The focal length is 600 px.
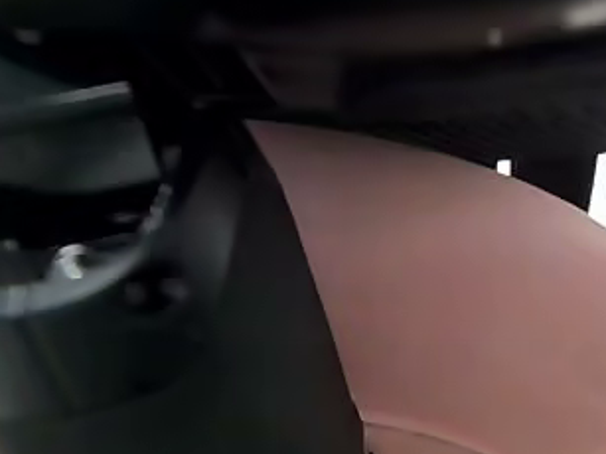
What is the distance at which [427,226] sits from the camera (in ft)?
0.281

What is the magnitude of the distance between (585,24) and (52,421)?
0.056 meters

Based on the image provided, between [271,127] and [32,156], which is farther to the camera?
[271,127]

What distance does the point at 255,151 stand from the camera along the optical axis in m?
0.062

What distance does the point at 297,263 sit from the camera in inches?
2.53

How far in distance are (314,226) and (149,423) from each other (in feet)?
0.117

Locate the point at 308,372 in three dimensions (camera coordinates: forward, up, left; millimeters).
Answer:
(62, -15, 0)

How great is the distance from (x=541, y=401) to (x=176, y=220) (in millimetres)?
64

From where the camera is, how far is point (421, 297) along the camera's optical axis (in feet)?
0.280

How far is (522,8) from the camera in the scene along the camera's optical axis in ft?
0.166

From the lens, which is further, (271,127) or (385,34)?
(271,127)

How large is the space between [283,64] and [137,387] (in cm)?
3.2

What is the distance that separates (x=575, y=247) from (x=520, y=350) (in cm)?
1.7

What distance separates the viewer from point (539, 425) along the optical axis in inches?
3.42

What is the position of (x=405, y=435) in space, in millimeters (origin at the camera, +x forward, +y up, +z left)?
(85, -31, -15)

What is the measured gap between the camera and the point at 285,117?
68 millimetres

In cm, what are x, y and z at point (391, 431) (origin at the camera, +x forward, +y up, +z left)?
(8.5, -3.0, -1.3)

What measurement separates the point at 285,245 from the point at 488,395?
43 mm

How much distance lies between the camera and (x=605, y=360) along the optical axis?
3.40 inches

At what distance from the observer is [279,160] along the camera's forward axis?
0.078 metres
